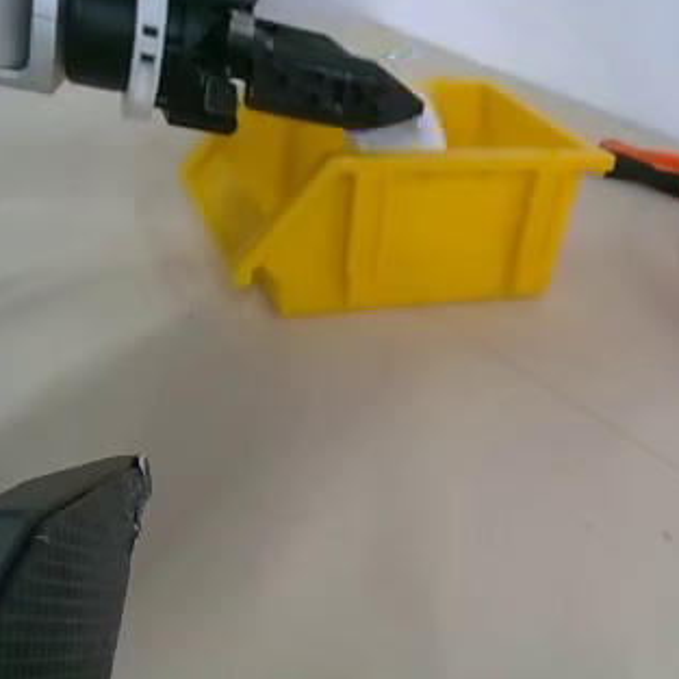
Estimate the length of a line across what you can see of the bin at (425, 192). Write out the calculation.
True size ≈ 19.2 cm
Endpoints: (200, 211), (577, 180)
Size in the image = √((577 - 200)² + (211 - 180)²) = 378 px
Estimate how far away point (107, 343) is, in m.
0.375
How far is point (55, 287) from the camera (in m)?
0.406
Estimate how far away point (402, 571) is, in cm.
28.6
